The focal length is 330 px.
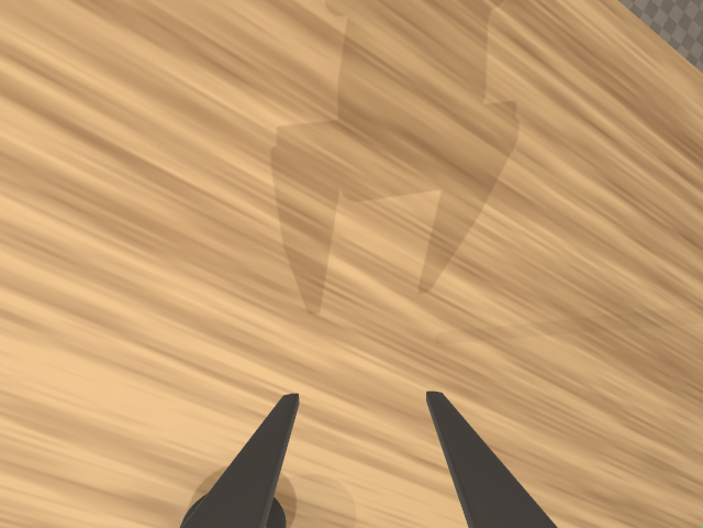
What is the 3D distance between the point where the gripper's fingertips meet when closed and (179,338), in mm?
86

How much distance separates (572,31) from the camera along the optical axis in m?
0.167

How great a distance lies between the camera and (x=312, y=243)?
153mm

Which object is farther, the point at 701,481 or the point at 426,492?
the point at 701,481

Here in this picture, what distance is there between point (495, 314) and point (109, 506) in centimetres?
20.4

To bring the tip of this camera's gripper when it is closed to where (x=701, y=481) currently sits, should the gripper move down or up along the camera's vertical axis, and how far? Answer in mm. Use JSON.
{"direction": "down", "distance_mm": 91}

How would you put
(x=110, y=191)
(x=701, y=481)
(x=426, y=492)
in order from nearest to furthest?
(x=110, y=191)
(x=426, y=492)
(x=701, y=481)

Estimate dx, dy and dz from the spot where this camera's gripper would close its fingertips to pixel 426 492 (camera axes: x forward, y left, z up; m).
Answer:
(0.058, -0.036, -0.074)

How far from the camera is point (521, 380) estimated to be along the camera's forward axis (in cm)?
18.1

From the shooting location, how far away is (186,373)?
5.85 inches

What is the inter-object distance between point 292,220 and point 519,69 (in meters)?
0.134

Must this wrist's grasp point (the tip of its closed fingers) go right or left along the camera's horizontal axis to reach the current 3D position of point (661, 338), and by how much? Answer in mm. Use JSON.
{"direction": "right", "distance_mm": 180}

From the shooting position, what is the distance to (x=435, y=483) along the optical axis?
0.177 metres

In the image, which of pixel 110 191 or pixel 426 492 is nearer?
pixel 110 191

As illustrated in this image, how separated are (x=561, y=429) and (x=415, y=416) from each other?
0.295 ft

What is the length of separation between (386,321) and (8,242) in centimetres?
16.2

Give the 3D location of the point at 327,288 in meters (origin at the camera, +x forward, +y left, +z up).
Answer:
(0.157, 0.011, -0.012)

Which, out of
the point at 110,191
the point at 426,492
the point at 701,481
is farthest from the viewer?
the point at 701,481

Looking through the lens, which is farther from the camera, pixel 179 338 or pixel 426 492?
pixel 426 492

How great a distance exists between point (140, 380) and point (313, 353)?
7.6 cm

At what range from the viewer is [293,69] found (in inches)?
5.70

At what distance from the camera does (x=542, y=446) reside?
0.614ft

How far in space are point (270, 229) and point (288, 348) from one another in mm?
56

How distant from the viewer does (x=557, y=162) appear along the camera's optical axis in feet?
0.564

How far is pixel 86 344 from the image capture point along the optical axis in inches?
5.52

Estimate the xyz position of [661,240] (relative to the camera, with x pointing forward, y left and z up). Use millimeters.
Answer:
(189, -177, 14)

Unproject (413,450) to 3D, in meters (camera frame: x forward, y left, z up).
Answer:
(0.173, -0.032, -0.097)
